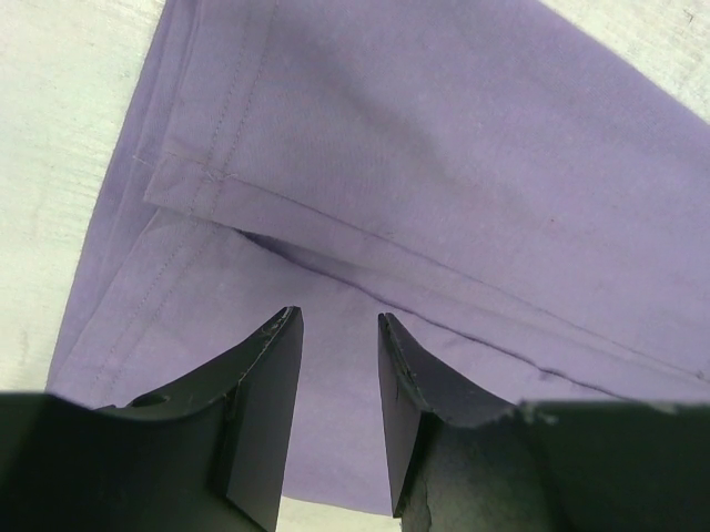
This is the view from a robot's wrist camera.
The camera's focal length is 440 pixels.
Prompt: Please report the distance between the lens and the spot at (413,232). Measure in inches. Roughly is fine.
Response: 7 in.

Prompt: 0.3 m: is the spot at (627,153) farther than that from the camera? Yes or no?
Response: No.

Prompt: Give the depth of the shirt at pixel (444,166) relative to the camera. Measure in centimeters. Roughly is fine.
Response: 16 cm.

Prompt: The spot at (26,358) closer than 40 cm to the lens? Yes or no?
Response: Yes.

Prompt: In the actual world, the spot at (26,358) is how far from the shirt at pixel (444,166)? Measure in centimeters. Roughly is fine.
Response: 18 cm.

